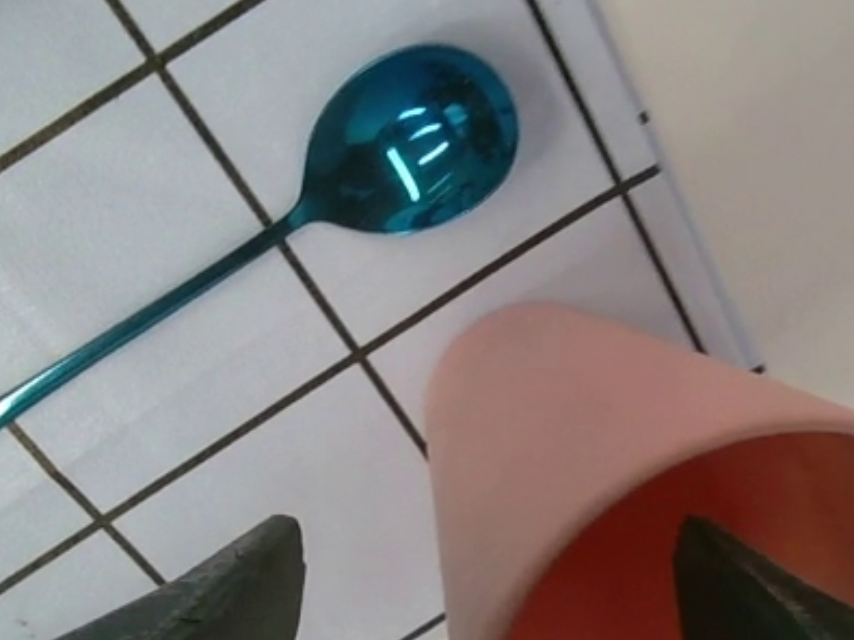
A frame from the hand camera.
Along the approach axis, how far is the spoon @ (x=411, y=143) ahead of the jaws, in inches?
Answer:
3.4 inches
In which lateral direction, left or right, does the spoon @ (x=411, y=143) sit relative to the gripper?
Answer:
left
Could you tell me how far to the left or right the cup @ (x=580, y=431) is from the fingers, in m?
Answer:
0.015 metres to the right
